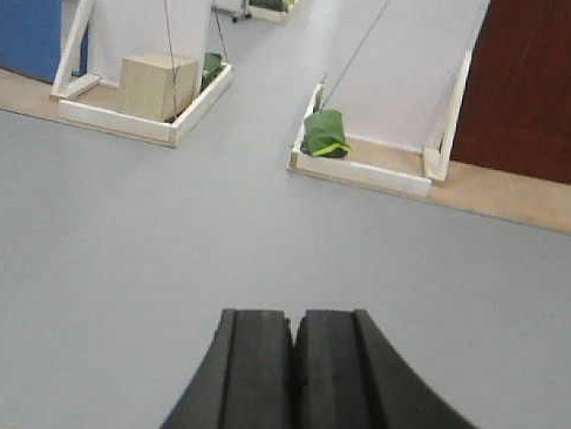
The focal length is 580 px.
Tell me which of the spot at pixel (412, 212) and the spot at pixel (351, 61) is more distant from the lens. the spot at pixel (351, 61)
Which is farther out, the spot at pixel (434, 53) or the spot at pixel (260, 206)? the spot at pixel (434, 53)
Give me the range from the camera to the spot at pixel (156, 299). approximately 1.67 meters
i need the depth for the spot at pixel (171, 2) approximately 2.81 meters
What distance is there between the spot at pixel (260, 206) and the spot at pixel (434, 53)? approximately 1.23 meters
